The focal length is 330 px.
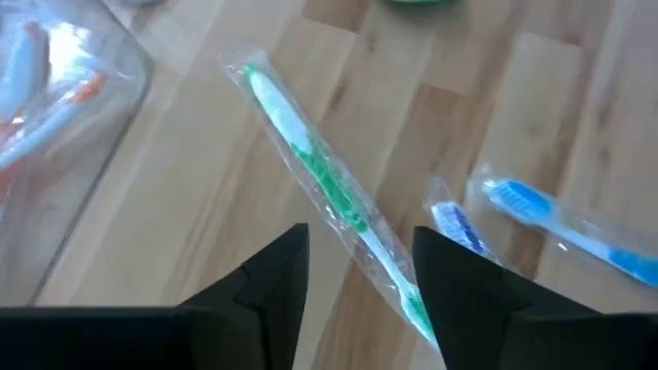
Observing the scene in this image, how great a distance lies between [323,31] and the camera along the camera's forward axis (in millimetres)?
201

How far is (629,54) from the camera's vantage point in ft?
0.595

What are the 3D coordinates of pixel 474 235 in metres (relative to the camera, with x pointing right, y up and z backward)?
(0.067, -0.022, -0.154)

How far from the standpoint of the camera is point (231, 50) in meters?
0.203

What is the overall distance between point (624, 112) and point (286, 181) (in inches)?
7.26

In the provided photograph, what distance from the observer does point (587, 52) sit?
18.4 centimetres

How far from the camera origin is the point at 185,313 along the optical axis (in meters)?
0.035

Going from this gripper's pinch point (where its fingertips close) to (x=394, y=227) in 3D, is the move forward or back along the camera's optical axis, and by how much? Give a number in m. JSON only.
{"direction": "forward", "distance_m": 0.063}

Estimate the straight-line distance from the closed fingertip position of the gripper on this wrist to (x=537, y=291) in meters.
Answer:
0.054

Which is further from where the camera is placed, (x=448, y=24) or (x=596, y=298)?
(x=448, y=24)

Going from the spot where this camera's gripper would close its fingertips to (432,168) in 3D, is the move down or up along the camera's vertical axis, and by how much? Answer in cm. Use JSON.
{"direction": "up", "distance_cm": 3.0}

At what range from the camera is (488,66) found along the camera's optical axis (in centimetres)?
18.7

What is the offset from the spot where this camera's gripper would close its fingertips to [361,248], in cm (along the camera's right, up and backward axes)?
(0.6, -1.2, -6.1)

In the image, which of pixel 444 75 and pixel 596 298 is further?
pixel 444 75

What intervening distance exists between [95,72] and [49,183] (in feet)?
0.226

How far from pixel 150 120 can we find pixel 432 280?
0.185 meters

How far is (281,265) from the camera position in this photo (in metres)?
0.076

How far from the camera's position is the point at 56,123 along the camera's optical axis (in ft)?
0.603

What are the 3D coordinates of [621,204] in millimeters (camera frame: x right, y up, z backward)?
(146, -8, -165)

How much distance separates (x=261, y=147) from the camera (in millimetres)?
188

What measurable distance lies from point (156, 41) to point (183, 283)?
0.494 feet

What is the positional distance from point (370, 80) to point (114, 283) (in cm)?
18.0

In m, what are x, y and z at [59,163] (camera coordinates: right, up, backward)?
(-0.157, 0.014, -0.190)

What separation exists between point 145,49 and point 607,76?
0.271 meters

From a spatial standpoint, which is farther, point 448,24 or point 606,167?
point 448,24
